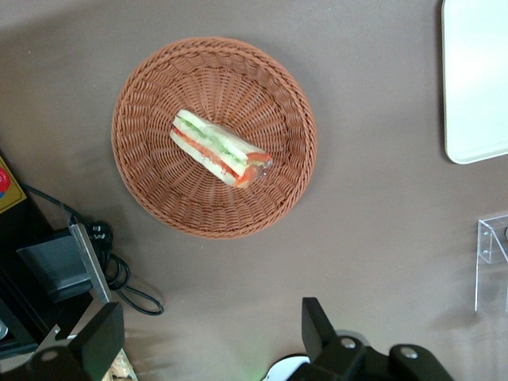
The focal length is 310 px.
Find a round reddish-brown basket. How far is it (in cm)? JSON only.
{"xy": [159, 182], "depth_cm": 50.1}
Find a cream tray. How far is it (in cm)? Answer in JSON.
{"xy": [476, 80], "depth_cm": 45.6}
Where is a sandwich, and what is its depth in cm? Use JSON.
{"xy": [221, 149], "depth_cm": 40.1}
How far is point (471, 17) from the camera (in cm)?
42.4
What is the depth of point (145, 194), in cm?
47.8
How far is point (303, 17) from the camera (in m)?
0.423
